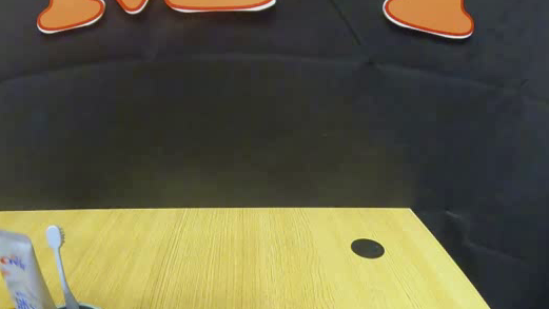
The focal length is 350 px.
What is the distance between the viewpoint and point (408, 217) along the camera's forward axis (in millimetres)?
587

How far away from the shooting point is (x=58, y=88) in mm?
484

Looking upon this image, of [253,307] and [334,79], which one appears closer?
[253,307]

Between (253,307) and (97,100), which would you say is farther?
(97,100)

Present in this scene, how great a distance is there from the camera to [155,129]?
1.725 ft

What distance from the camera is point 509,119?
0.533 m

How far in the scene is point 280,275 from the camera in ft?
1.355

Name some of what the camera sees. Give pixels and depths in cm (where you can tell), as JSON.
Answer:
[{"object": "toothbrush", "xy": [65, 282]}, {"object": "desktop", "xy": [251, 286], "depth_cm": 38.9}]

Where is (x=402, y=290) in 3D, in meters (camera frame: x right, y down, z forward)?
(0.168, 0.185, 0.392)

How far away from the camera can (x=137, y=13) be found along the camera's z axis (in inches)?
17.79

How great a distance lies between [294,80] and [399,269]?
339 millimetres

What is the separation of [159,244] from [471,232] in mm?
589

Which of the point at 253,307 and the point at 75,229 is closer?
the point at 253,307

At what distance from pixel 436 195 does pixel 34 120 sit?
28.48 inches

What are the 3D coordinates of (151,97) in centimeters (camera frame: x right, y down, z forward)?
(-18.1, -10.8, 50.5)

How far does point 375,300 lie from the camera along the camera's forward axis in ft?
1.222

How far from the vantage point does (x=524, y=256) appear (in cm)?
62.6

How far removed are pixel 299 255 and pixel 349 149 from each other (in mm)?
211
